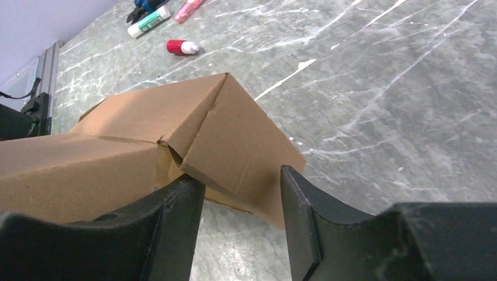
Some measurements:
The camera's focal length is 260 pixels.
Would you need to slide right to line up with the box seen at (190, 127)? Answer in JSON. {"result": false}
